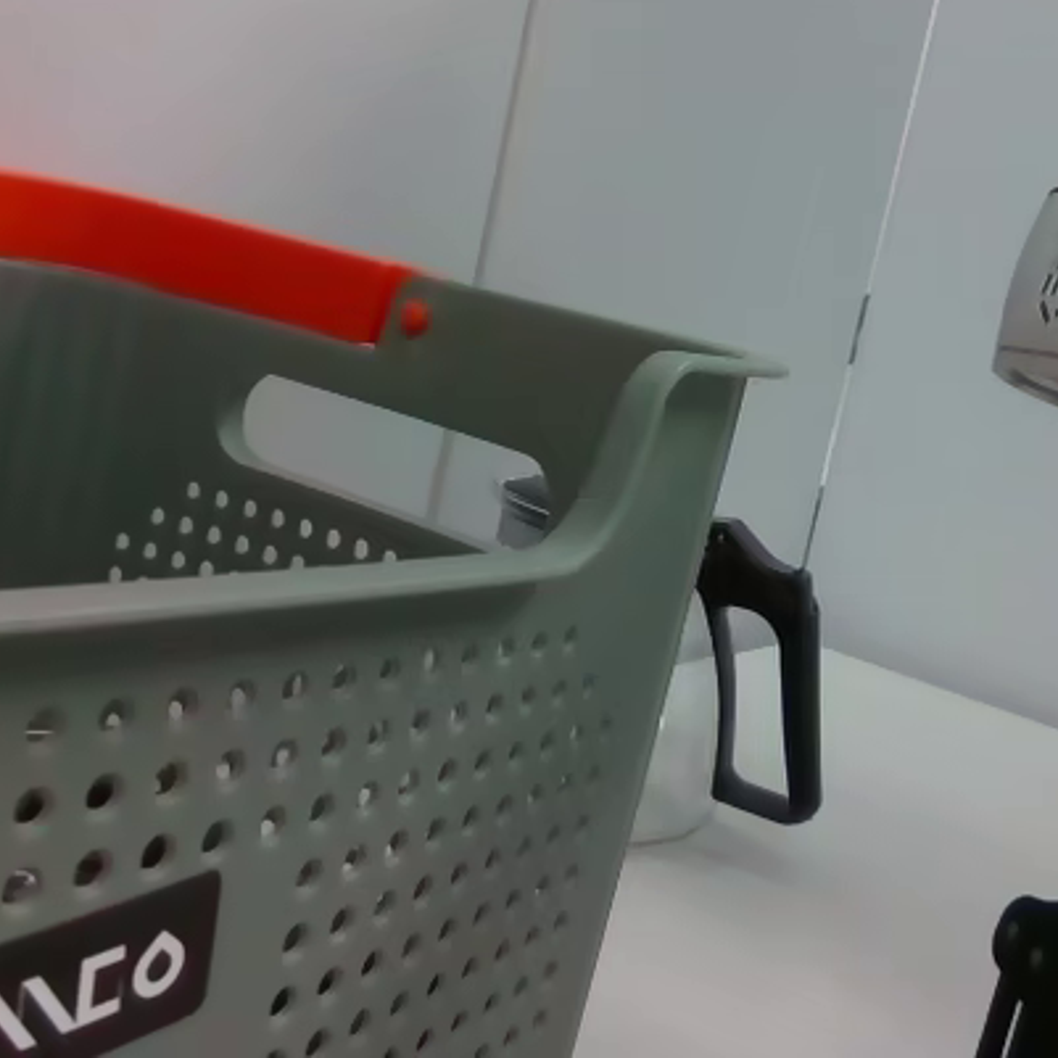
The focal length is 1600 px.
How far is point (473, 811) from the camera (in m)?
0.280
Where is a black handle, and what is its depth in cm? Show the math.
Position in the image: (745, 576)
Endpoints: (752, 534), (774, 821)
Size in the image = √((774 - 752)² + (821 - 534)²) = 288 px
Physical size ≈ 10.5 cm
Distance = focal length × physical size / size in the image = 1600 × 10.5 / 288 = 58.3 cm
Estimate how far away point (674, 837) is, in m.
0.596
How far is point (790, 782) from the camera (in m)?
0.578
